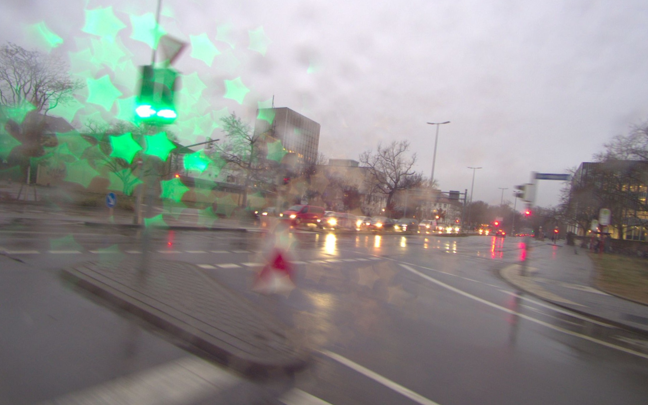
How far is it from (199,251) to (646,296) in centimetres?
1277

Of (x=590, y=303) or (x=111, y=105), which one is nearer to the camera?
(x=111, y=105)

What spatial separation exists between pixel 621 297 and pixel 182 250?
1229 cm

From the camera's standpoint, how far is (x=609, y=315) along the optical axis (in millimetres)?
7810

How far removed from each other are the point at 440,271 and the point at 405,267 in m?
1.18

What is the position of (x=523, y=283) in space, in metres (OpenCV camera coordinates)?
(6.20, 2.43, 10.75)

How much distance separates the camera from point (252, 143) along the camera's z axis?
50.0m

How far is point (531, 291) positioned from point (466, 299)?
3395mm

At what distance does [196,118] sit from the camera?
607 centimetres

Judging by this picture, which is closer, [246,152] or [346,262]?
[346,262]

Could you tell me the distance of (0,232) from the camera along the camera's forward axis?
29.0 feet

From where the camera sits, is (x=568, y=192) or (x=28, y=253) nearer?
(x=28, y=253)

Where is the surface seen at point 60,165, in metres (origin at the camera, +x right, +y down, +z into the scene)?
(-29.61, -3.93, 40.13)

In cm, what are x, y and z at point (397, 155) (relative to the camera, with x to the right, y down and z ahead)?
(1640, -990, 7839)

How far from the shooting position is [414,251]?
1607 cm

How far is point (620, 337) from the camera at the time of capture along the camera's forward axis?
21.2ft

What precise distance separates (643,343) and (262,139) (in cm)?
4726

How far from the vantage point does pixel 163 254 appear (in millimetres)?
8174

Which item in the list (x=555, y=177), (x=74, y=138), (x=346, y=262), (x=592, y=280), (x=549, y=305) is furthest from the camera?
(x=74, y=138)

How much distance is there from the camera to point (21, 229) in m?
10.2

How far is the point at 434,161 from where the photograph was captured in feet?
130

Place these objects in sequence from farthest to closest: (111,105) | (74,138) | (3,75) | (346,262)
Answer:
(3,75)
(74,138)
(346,262)
(111,105)

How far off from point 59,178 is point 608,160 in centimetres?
7520
